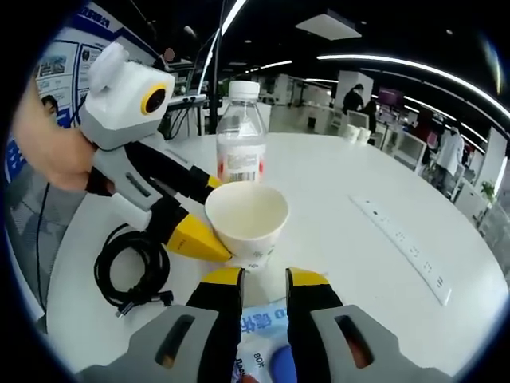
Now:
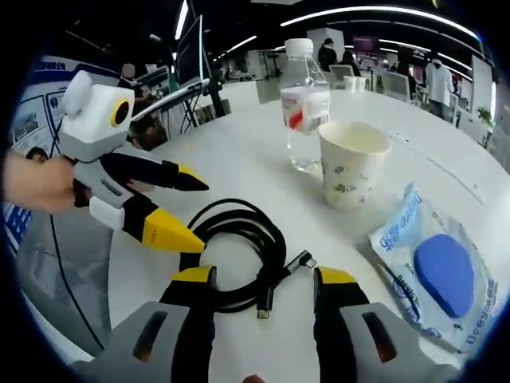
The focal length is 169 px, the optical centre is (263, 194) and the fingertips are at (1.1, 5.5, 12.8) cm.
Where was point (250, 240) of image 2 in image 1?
[141, 257]
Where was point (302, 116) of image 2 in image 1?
[223, 168]
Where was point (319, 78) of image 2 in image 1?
[252, 130]
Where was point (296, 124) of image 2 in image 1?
[220, 173]
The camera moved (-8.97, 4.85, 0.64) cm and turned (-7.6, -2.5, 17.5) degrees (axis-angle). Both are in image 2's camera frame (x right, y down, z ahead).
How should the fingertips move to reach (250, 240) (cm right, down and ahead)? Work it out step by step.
In image 1: (141, 257)
Lens distortion: too large to triangulate
Depth by eye ≈ 15.6 cm
Right of the camera ≈ -1.2 cm
Down from the camera ≈ 4.4 cm
Offset = (right, down, depth) - fingertips = (-1.2, 4.4, 15.6) - (1.1, 5.5, 12.8) = (-2.3, -1.1, 2.8) cm
Between the fingers? no
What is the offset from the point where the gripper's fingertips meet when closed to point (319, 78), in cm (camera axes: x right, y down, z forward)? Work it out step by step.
In image 1: (252, 130)
Lens distortion: too large to triangulate
Depth by eye ≈ 14.9 cm
Right of the camera ≈ 6.4 cm
Down from the camera ≈ -13.1 cm
Offset = (right, down, depth) - fingertips = (6.4, -13.1, 14.9) - (1.1, 5.5, 12.8) = (5.3, -18.6, 2.1) cm
Between the fingers? no
